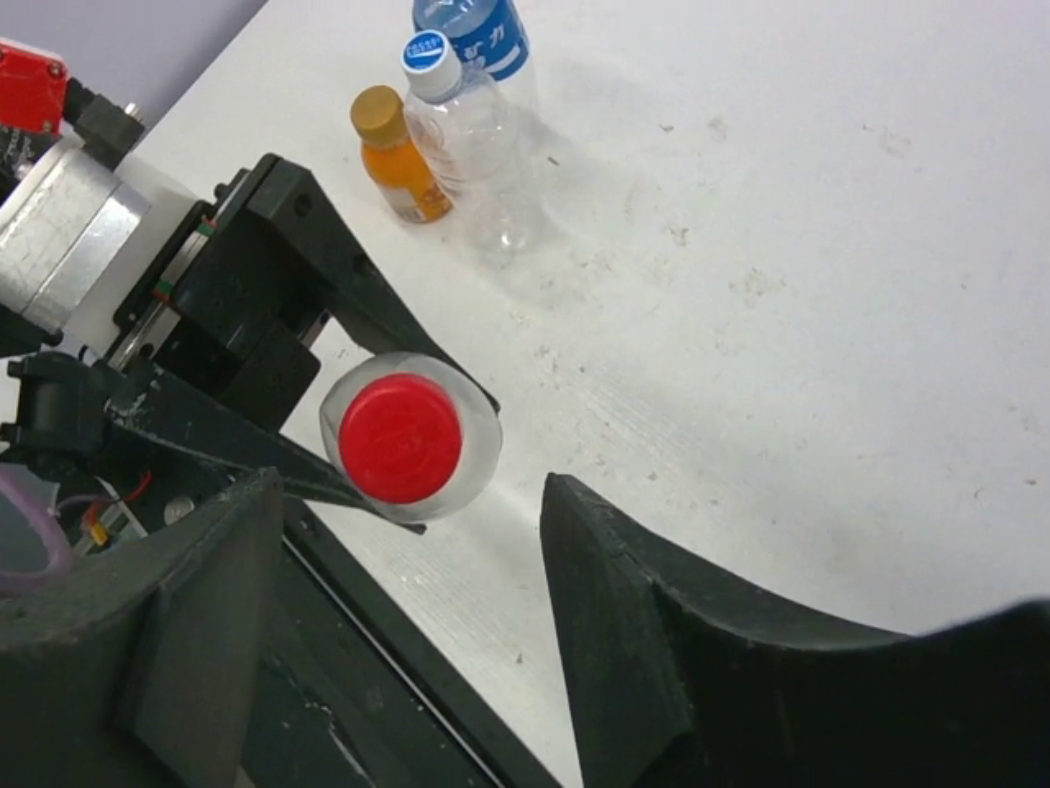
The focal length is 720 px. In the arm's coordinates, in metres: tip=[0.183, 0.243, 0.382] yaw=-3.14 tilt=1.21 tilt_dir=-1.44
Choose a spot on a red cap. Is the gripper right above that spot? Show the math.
Red cap: pixel (401, 427)
Where the gripper would land: (593, 579)
Error right in the image: about -0.012 m
Error up in the image: about 0.019 m
Image right, in the arm's axes = (cos(yaw), sin(yaw)) = (cos(-3.14), sin(-3.14)) = (-1.000, -0.002)
Image up, in the arm's axes = (-sin(yaw), cos(yaw)) = (0.002, -1.000)
Move = error right * image right + error up * image up = -0.012 * (-1.000, -0.002) + 0.019 * (0.002, -1.000) = (0.012, -0.019) m
Goal = tip + move = (0.183, 0.243) + (0.012, -0.019) = (0.195, 0.224) m
Distance to move = sqrt(0.012^2 + (-0.019)^2) = 0.022 m
Lined up (within 0.02 m)? 0.022 >= 0.02, so no
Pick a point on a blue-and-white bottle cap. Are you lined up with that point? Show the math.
Blue-and-white bottle cap: pixel (430, 61)
Where the gripper would land: (593, 579)
Error right in the image: about -0.051 m
Error up in the image: about 0.272 m
Image right, in the arm's axes = (cos(yaw), sin(yaw)) = (cos(-3.14), sin(-3.14)) = (-1.000, -0.002)
Image up, in the arm's axes = (-sin(yaw), cos(yaw)) = (0.002, -1.000)
Move = error right * image right + error up * image up = -0.051 * (-1.000, -0.002) + 0.272 * (0.002, -1.000) = (0.052, -0.272) m
Goal = tip + move = (0.183, 0.243) + (0.052, -0.272) = (0.235, -0.029) m
Distance to move = sqrt(0.052^2 + (-0.272)^2) = 0.277 m
Lined up (within 0.02 m)? 0.277 >= 0.02, so no
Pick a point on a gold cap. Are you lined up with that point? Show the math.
Gold cap: pixel (378, 107)
Where the gripper would land: (593, 579)
Error right in the image: about -0.118 m
Error up in the image: about 0.328 m
Image right, in the arm's axes = (cos(yaw), sin(yaw)) = (cos(-3.14), sin(-3.14)) = (-1.000, -0.002)
Image up, in the arm's axes = (-sin(yaw), cos(yaw)) = (0.002, -1.000)
Move = error right * image right + error up * image up = -0.118 * (-1.000, -0.002) + 0.328 * (0.002, -1.000) = (0.119, -0.328) m
Goal = tip + move = (0.183, 0.243) + (0.119, -0.328) = (0.302, -0.085) m
Distance to move = sqrt(0.119^2 + (-0.328)^2) = 0.349 m
Lined up (within 0.02 m)? 0.349 >= 0.02, so no
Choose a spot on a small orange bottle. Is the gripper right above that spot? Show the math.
Small orange bottle: pixel (396, 168)
Where the gripper would land: (593, 579)
Error right in the image: about -0.120 m
Error up in the image: about 0.304 m
Image right, in the arm's axes = (cos(yaw), sin(yaw)) = (cos(-3.14), sin(-3.14)) = (-1.000, -0.002)
Image up, in the arm's axes = (-sin(yaw), cos(yaw)) = (0.002, -1.000)
Move = error right * image right + error up * image up = -0.120 * (-1.000, -0.002) + 0.304 * (0.002, -1.000) = (0.121, -0.304) m
Goal = tip + move = (0.183, 0.243) + (0.121, -0.304) = (0.304, -0.061) m
Distance to move = sqrt(0.121^2 + (-0.304)^2) = 0.327 m
Lined up (within 0.02 m)? 0.327 >= 0.02, so no
